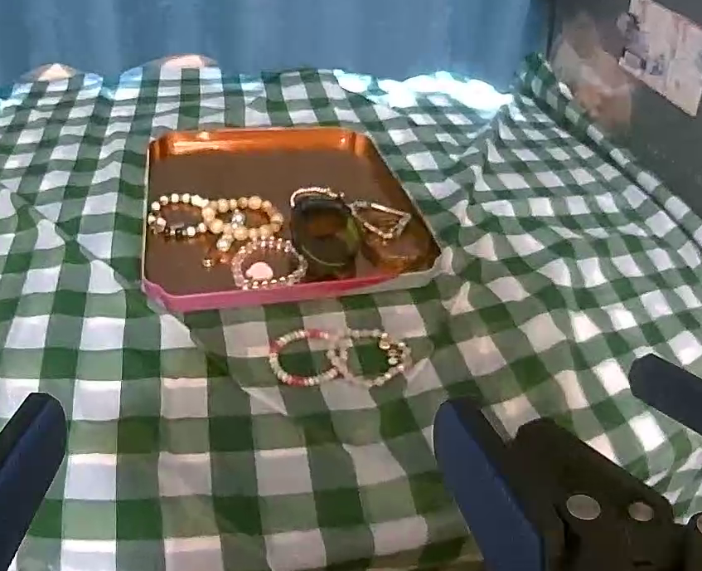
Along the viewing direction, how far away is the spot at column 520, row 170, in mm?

Around 608 mm.

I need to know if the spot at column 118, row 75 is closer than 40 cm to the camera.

No.

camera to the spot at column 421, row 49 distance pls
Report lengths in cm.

Estimated at 68.6 cm.

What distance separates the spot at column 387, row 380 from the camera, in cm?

Roughly 35.4 cm.

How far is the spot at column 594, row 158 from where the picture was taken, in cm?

I'd estimate 65.7 cm.

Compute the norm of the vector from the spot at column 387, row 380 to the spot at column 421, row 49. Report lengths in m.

Around 0.531 m.

